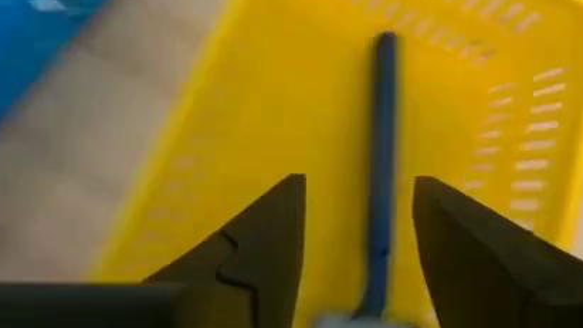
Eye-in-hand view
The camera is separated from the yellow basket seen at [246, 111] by 164 millimeters.
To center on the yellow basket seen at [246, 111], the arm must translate left.
